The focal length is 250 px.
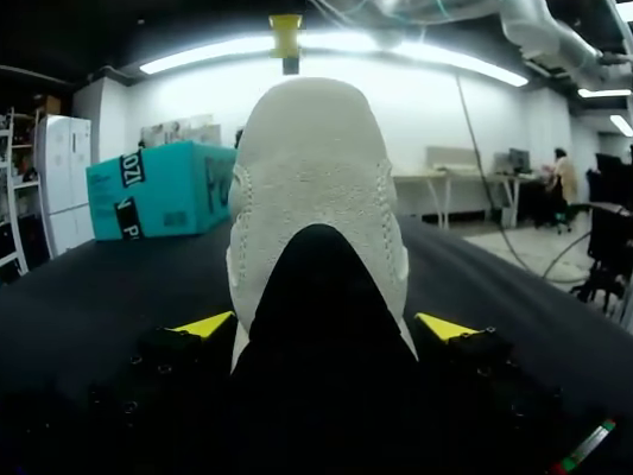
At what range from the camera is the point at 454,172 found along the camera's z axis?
9.036ft

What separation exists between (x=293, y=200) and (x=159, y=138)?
12.009ft

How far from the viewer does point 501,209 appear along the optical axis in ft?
10.530

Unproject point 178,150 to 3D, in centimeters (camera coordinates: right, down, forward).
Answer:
(-22.3, -13.7, 34.2)

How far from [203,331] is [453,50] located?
3.742 m

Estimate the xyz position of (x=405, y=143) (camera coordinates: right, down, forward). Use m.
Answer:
(1.178, -1.247, 3.014)

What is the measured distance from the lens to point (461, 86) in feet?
9.295

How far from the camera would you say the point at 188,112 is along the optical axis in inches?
106.99

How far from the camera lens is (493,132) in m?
3.020

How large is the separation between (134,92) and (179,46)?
1.154m

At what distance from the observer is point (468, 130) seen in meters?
3.006

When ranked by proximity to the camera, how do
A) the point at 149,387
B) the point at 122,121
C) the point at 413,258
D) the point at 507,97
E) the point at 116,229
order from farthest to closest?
1. the point at 507,97
2. the point at 122,121
3. the point at 116,229
4. the point at 413,258
5. the point at 149,387

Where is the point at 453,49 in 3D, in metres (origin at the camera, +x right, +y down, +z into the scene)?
(1.774, -2.455, 2.226)

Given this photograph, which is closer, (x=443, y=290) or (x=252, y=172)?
(x=252, y=172)

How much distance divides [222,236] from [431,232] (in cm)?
31.1

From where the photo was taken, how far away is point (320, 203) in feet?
0.306

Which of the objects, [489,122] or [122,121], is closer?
[122,121]

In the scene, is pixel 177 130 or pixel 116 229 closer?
pixel 116 229

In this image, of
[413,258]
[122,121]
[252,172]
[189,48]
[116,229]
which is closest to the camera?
[252,172]

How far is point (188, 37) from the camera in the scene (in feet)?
6.745

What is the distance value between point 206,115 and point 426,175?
2838 millimetres

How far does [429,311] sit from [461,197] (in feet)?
12.338

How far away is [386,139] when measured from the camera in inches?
117.70
